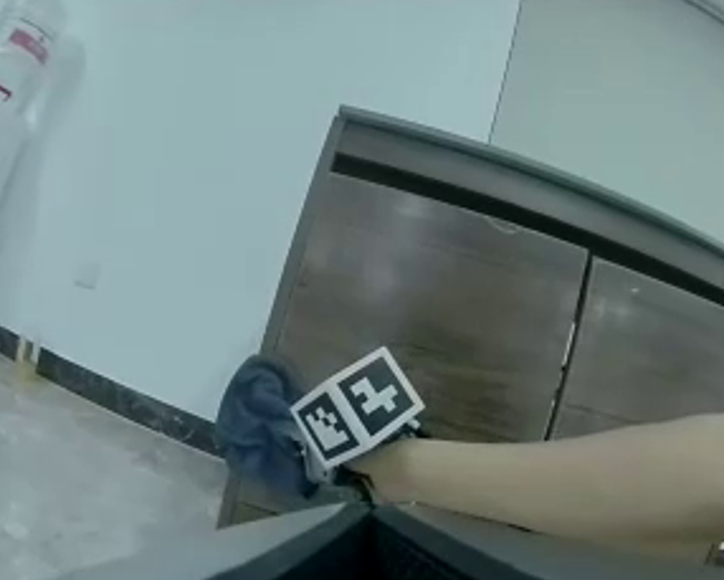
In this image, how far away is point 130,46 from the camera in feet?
3.692

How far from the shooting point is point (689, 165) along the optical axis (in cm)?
118.4

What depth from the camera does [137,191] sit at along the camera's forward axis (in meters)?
1.059

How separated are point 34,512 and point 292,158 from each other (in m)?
1.026

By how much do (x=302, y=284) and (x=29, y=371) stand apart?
1.108 metres

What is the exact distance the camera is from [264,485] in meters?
0.438

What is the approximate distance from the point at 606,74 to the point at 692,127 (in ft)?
1.386

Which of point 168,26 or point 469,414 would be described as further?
point 168,26

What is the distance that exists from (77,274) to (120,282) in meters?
0.170

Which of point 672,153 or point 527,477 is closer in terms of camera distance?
point 527,477

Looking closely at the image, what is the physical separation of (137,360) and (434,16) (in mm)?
1440

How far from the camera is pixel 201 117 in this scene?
3.564ft

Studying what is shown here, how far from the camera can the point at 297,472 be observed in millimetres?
399

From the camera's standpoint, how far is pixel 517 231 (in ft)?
1.548

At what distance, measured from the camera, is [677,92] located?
1.222m

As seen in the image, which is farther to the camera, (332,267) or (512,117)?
(512,117)

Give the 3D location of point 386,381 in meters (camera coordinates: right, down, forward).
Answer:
(0.020, 0.074, 0.304)

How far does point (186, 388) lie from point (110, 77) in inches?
43.55

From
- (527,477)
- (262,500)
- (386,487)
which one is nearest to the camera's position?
(527,477)

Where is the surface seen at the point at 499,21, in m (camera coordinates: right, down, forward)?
(0.470, -0.932, 1.139)

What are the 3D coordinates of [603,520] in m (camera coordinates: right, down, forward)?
(0.174, 0.163, 0.218)

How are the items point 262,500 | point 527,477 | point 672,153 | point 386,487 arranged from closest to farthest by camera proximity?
point 527,477
point 386,487
point 262,500
point 672,153

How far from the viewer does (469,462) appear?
0.282 m
